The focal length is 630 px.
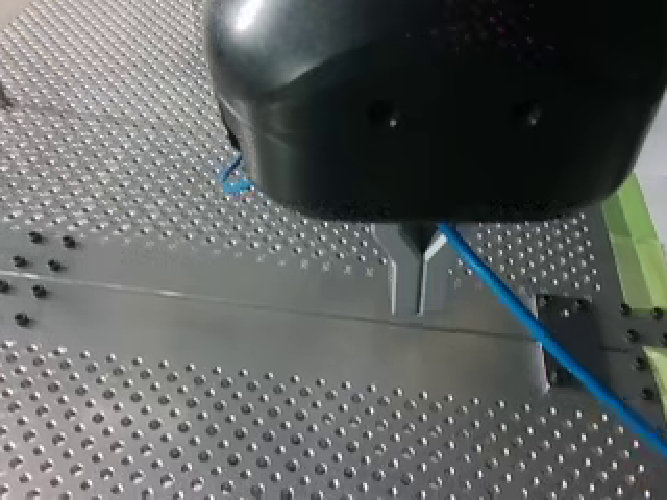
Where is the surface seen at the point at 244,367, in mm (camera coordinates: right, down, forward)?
(-68, 91, 492)

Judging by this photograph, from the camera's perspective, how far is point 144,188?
0.636 metres

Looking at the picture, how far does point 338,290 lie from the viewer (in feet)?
1.817

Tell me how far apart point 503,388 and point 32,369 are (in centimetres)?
35.6

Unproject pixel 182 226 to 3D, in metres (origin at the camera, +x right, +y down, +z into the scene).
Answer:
(-0.140, -0.022, 0.601)

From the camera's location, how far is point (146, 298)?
0.536 meters

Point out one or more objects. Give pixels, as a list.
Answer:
- blue cable (570, 365)

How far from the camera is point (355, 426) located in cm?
46.4

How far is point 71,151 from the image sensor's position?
26.44 inches

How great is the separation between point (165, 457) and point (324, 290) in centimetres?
18.9

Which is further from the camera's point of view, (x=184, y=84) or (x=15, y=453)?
(x=184, y=84)

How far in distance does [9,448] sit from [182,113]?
412mm

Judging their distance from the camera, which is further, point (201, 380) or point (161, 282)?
point (161, 282)

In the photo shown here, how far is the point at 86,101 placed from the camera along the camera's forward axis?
2.417 ft

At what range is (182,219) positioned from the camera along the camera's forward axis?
1.993 ft

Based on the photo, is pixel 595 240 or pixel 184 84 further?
pixel 184 84

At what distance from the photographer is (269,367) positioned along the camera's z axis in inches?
19.42

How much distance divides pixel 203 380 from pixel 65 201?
24.7 cm
